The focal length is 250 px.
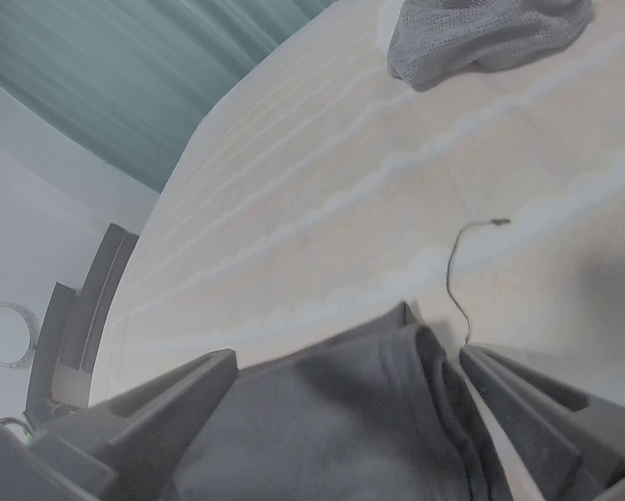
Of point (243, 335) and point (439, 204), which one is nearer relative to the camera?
point (439, 204)

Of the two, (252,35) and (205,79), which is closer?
(252,35)

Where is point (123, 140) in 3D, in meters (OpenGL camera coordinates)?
(-1.570, 0.848, -1.717)

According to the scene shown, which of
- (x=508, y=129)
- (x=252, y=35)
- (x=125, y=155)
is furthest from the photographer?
(x=125, y=155)

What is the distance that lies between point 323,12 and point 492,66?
0.98m

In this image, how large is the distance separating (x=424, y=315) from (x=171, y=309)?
1.100 ft

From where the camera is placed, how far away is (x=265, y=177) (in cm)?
29.2

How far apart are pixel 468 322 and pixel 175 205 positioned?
658 millimetres

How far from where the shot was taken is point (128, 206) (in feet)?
6.70

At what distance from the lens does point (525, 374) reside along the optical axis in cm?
5.8

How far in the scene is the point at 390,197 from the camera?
0.15 m

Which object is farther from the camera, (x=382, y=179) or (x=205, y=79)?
(x=205, y=79)

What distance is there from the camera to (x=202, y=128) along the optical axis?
1026mm

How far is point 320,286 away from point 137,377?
1.246 feet

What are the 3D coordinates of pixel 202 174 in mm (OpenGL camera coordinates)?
(-254, 169, -544)

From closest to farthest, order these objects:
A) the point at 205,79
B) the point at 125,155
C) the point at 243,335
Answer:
1. the point at 243,335
2. the point at 205,79
3. the point at 125,155

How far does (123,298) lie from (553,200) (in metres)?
0.85

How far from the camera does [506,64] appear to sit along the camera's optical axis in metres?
0.12

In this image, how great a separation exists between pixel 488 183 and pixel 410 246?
5.4 cm

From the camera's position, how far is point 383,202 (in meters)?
0.15

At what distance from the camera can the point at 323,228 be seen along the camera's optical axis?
18.3cm

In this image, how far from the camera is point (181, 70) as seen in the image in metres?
1.24

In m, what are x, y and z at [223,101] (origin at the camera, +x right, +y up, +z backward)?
(-0.424, 0.672, -1.029)
